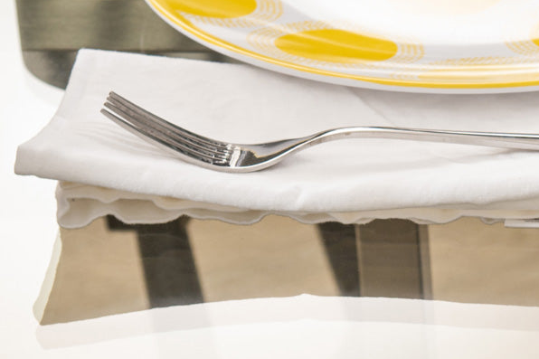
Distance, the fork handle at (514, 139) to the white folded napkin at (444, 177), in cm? 2.9 cm
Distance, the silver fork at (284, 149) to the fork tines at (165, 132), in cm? 4.1 cm
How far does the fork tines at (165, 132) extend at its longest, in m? 0.047 m
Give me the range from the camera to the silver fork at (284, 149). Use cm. 74.0 cm
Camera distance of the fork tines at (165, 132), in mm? 742 mm
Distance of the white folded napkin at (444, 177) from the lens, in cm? 72.7 cm
